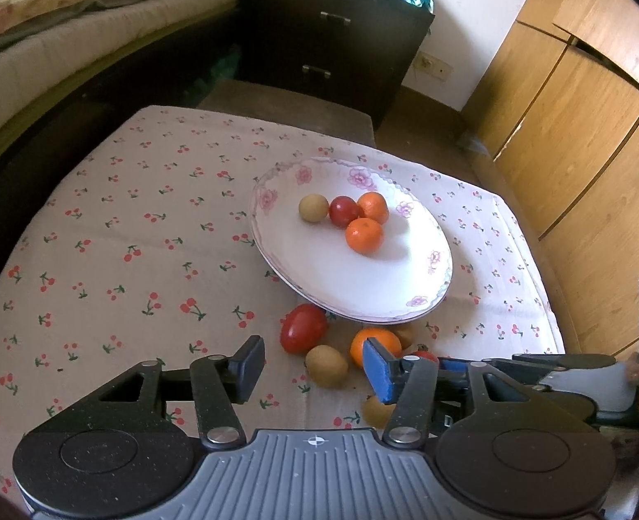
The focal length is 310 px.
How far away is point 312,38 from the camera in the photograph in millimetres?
774

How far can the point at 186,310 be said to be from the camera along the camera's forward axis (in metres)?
0.199

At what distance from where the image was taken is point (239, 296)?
220 mm

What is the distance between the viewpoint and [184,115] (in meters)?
0.348

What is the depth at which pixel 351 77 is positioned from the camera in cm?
87.9

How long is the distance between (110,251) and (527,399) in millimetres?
265

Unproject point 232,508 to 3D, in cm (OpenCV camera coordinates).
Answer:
(-1.5, 4.2, 3.8)

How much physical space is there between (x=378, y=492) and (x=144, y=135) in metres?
0.388

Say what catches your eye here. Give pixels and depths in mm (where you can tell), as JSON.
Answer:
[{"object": "dark drawer cabinet", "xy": [328, 43], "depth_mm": 788}, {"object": "bed", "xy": [49, 55]}, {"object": "white flowered plate", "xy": [357, 282], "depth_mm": 255}, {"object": "small red tomato", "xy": [343, 210], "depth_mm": 274}, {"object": "brown fruit", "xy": [313, 207], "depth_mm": 270}]

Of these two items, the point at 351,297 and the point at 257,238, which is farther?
the point at 351,297

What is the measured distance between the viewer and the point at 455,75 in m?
1.145

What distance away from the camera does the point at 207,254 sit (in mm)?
232

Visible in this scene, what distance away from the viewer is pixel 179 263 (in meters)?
0.218

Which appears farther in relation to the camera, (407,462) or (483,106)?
(483,106)

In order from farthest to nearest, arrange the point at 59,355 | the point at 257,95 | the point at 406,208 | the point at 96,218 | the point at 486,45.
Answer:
the point at 486,45 > the point at 257,95 > the point at 406,208 > the point at 96,218 > the point at 59,355

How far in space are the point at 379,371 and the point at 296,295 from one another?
133mm

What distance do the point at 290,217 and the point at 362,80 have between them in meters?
0.841

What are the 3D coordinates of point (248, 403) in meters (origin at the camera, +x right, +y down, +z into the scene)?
(-0.045, 0.090, 0.176)
